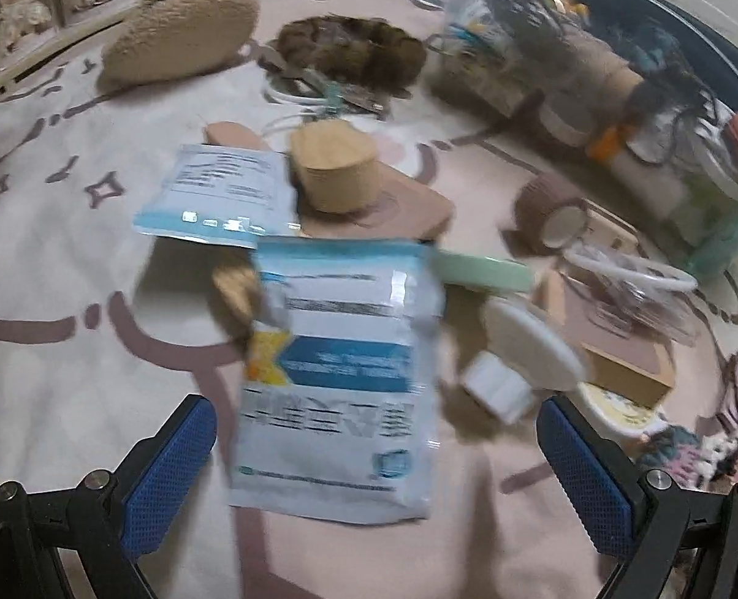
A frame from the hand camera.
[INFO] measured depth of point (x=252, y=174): 16.8 centimetres
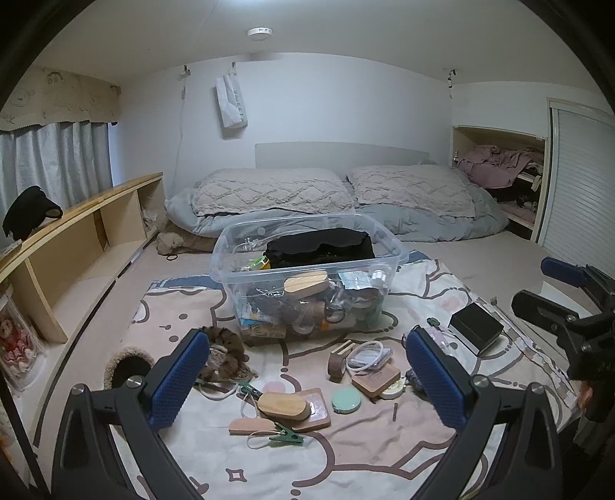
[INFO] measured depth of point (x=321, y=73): 102.1 centimetres
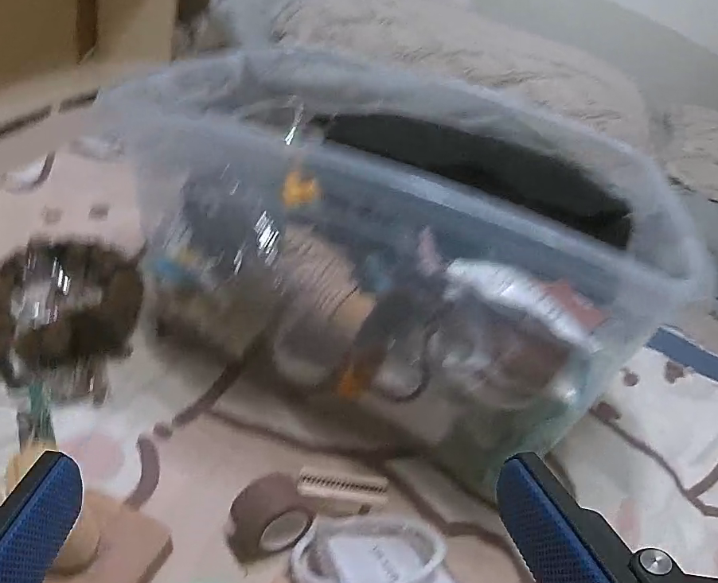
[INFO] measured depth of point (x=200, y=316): 35.2 centimetres
